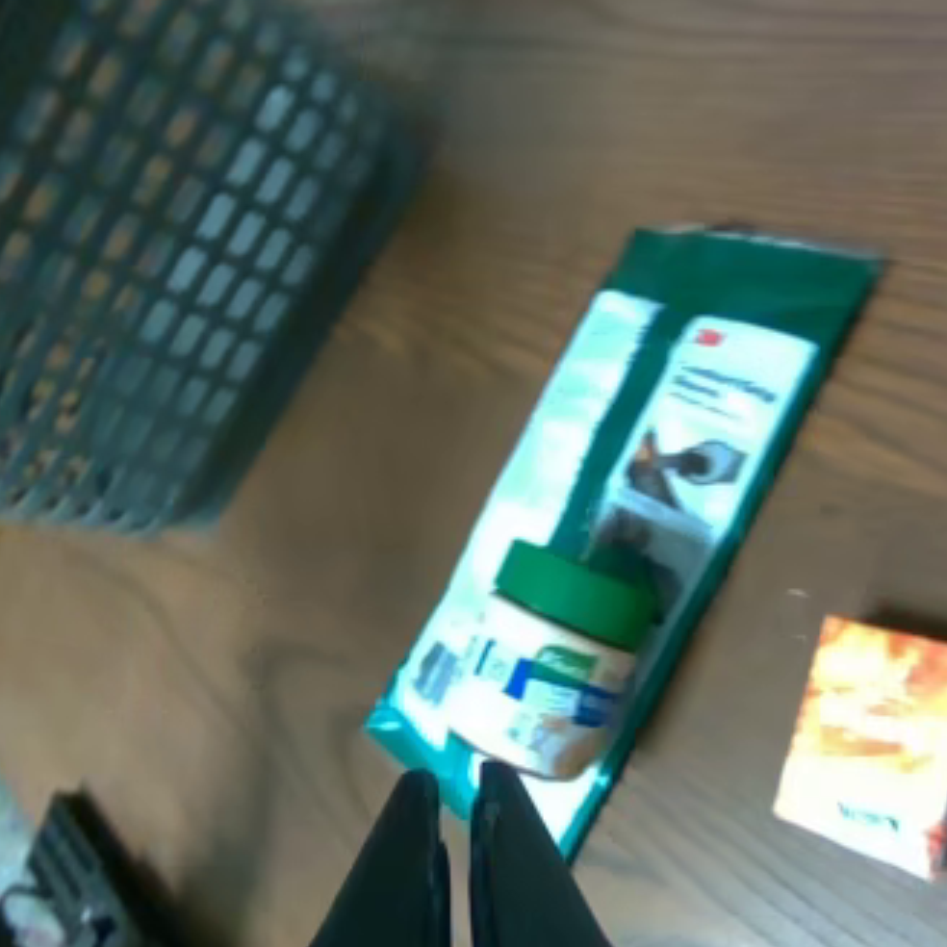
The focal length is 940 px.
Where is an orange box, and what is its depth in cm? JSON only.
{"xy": [884, 743], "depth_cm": 31.2}
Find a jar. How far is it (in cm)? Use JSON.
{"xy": [564, 659], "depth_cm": 36.4}
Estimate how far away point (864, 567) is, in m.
0.358
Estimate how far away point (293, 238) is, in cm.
58.6
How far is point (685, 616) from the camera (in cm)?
39.5
